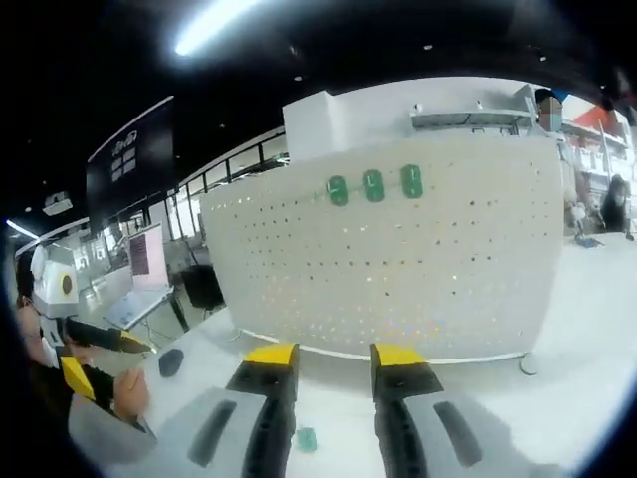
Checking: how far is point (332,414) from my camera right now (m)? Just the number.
0.247
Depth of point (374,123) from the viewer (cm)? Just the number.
243.2
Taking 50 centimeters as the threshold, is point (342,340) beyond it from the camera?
No
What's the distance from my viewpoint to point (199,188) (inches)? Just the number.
191.5
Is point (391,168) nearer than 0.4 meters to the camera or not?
Yes
